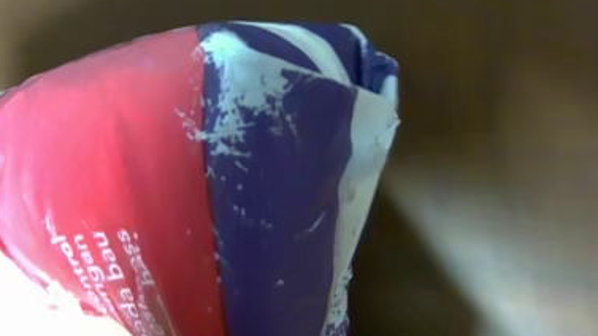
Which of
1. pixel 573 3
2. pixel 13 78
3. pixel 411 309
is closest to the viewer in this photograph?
pixel 573 3

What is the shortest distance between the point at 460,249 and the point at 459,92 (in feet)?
0.121

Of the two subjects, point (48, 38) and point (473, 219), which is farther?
point (48, 38)

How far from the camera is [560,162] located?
0.390ft

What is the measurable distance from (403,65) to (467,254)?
0.154 ft

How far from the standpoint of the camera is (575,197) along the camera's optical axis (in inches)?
4.69

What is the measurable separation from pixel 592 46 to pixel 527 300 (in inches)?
2.24

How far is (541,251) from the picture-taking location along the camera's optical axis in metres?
0.123

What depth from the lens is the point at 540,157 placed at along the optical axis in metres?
0.120

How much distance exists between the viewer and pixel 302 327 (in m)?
0.070

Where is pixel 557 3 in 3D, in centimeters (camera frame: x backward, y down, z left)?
(-11.4, -3.4, -5.2)

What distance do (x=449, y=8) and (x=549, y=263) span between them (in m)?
0.061

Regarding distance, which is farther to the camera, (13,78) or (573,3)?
(13,78)

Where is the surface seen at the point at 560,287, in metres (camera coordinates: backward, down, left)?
(-0.123, 0.027, -0.058)

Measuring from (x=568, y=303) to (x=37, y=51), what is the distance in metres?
0.160

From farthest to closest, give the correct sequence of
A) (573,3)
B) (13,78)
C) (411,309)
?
(13,78)
(411,309)
(573,3)

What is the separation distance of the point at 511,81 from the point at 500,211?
0.096 ft

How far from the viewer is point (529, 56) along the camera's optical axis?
11.7 cm

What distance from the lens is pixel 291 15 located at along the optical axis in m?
0.129

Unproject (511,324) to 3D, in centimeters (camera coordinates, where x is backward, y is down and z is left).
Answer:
(-12.8, 3.7, -4.9)

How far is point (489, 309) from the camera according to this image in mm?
128

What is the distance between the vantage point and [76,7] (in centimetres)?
14.6
